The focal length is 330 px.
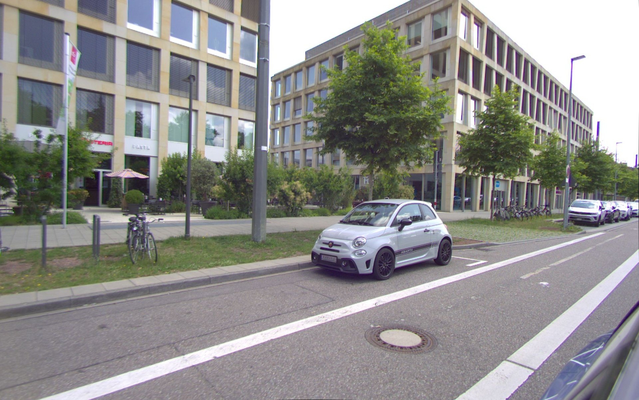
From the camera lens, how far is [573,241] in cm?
1232

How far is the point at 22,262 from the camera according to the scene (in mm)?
6705

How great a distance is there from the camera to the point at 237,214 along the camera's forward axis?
1626cm

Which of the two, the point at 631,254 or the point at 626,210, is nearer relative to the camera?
the point at 631,254

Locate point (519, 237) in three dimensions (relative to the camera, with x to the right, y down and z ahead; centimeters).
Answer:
(797, 155, 1292)

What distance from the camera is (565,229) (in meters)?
16.3

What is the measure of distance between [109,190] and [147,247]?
55.7 feet

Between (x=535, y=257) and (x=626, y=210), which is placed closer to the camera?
(x=535, y=257)

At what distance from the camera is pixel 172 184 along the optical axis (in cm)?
2012

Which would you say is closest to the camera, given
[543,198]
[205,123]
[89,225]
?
[89,225]

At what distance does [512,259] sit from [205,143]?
2339 centimetres

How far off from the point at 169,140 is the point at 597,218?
94.1 feet

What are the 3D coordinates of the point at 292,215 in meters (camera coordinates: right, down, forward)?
(-1.29, 1.01, 18.37)

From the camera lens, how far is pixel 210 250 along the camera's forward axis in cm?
875

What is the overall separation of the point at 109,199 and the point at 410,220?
21103 millimetres

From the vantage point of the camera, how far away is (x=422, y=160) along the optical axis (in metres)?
12.2

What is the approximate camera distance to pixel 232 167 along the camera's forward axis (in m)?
15.5

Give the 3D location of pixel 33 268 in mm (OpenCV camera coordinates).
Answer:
(-5313, 1314, 6227)

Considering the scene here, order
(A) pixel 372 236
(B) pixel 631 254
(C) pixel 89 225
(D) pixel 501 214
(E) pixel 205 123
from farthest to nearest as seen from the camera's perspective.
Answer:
1. (E) pixel 205 123
2. (D) pixel 501 214
3. (C) pixel 89 225
4. (B) pixel 631 254
5. (A) pixel 372 236

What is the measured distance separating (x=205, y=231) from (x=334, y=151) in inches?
223

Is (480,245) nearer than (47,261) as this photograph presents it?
No

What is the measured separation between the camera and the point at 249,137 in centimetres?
2904

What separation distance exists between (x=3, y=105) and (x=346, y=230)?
2222 centimetres
